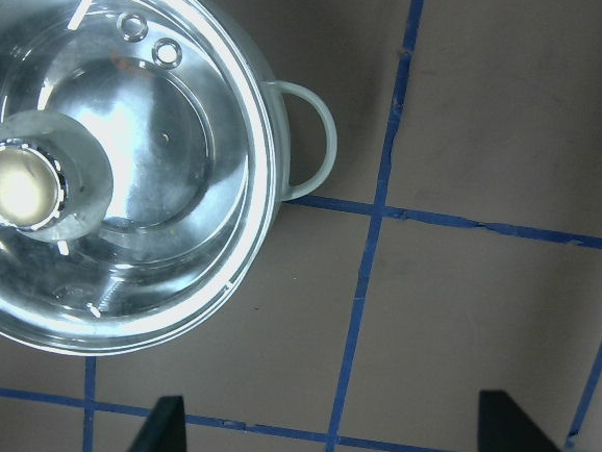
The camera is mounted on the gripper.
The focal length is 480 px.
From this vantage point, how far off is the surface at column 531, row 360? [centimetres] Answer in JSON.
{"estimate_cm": 46.0}
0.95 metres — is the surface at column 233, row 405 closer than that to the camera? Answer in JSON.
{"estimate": true}
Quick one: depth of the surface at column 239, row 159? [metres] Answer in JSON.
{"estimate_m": 0.356}
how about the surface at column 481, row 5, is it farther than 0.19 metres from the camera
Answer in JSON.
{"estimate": true}
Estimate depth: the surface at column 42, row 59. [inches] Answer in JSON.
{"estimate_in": 13.1}
